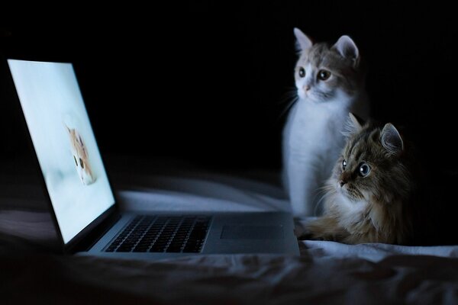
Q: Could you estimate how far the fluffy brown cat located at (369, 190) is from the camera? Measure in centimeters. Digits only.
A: 76.8
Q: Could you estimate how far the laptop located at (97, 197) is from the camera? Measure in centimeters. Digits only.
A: 87.0
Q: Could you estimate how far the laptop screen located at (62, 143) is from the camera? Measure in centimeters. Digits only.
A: 80.1
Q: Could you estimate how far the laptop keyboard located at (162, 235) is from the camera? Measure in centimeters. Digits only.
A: 80.7
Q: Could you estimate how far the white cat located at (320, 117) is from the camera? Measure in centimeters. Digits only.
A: 97.1
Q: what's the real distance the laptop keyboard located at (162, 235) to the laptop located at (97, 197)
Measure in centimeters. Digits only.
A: 11.4
